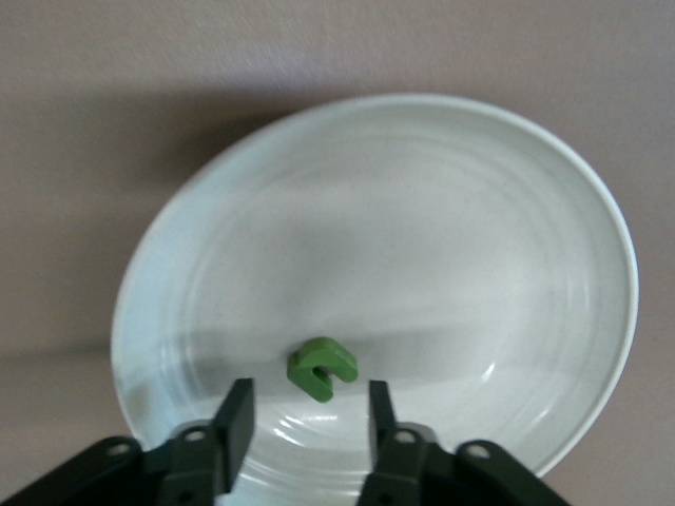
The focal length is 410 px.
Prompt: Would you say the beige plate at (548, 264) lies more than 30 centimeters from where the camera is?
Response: no

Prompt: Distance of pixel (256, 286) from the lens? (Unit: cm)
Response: 16.0 centimeters

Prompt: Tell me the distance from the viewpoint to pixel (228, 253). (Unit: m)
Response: 0.152 meters

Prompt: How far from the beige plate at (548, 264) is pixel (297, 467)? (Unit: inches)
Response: 5.7 inches

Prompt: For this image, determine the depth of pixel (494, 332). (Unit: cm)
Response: 18.0 centimeters

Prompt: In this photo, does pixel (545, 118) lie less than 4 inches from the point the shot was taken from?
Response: no

